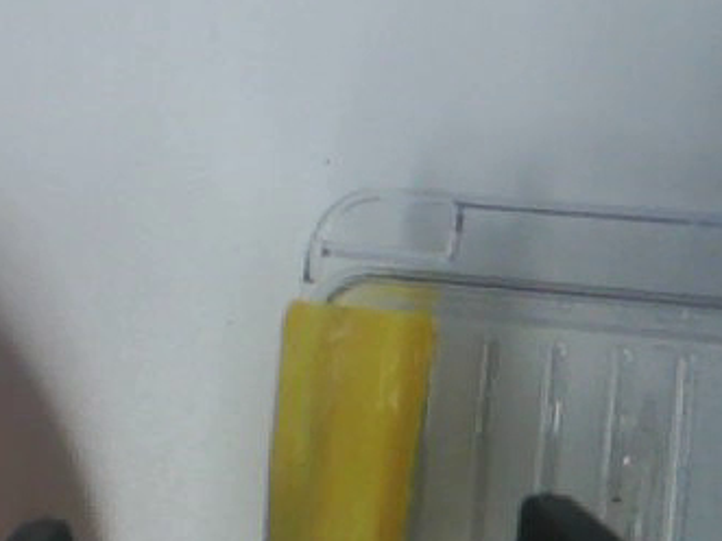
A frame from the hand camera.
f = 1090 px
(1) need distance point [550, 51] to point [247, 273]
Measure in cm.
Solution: 6.8 centimetres
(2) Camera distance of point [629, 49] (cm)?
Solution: 20.1 centimetres
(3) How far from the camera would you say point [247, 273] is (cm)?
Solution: 20.5 centimetres
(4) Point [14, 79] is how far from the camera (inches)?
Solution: 8.3 inches
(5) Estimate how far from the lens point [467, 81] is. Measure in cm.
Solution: 20.3 centimetres
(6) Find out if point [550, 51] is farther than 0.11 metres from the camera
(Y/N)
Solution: Y
